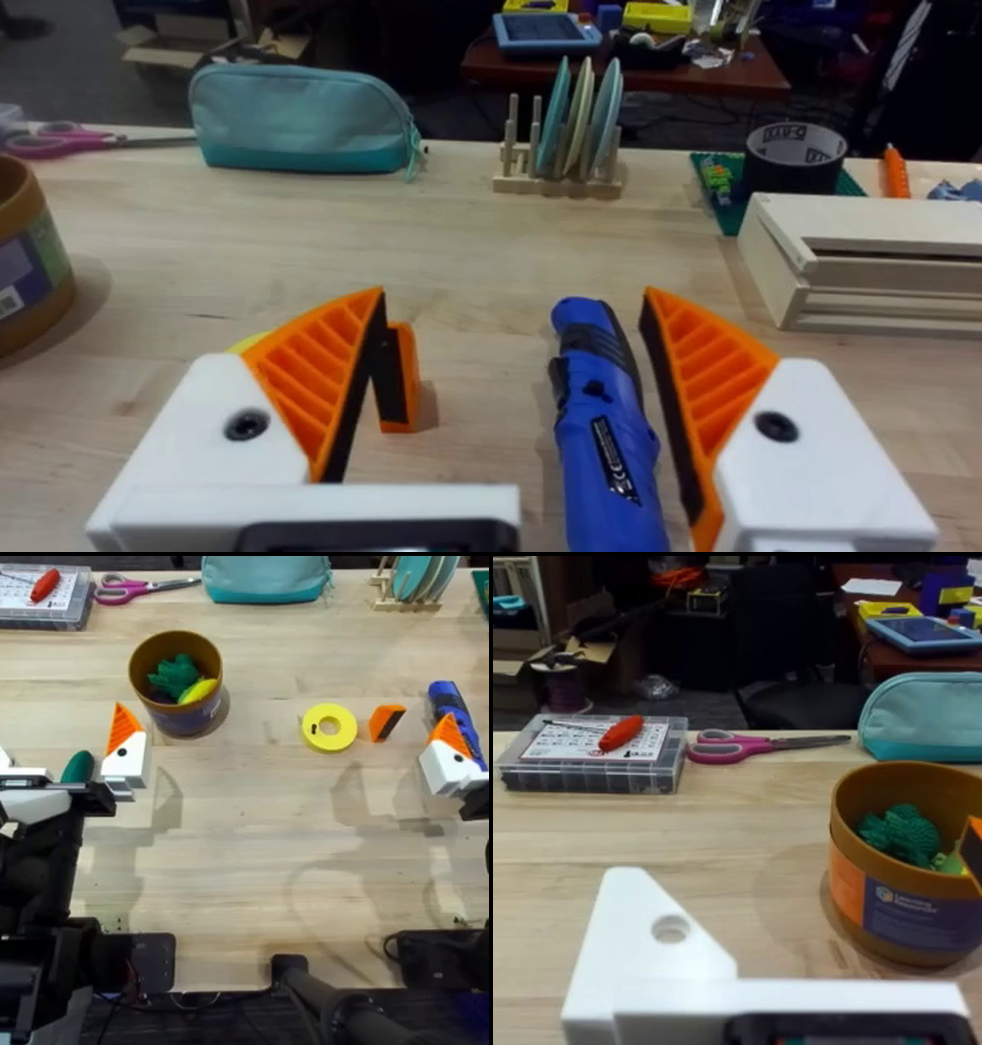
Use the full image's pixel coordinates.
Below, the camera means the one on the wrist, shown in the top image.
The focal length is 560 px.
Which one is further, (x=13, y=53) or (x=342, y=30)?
(x=13, y=53)

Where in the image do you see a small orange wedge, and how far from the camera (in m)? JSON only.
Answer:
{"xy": [396, 376], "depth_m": 0.307}

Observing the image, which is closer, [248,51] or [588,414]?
[588,414]

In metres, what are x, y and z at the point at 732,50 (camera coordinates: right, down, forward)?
(0.532, -0.494, 1.272)

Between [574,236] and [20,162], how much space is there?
422 millimetres

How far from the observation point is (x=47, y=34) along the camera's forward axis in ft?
12.344

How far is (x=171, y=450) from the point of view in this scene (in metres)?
0.116

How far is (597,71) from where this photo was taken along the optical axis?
1.177 meters

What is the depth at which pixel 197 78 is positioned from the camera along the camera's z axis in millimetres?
570

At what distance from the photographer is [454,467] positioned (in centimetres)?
32.1

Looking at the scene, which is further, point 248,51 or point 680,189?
point 248,51

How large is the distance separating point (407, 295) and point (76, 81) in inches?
145.95

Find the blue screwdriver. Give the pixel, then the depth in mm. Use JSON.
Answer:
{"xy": [605, 414], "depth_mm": 300}

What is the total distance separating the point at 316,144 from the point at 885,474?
0.556 metres

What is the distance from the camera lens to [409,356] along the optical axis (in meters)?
0.310

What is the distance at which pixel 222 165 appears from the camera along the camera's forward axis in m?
0.600

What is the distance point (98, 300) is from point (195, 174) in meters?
0.203

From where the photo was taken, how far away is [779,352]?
0.401 metres

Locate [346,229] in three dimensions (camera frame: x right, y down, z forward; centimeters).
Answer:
(-13.8, -3.5, 51.1)
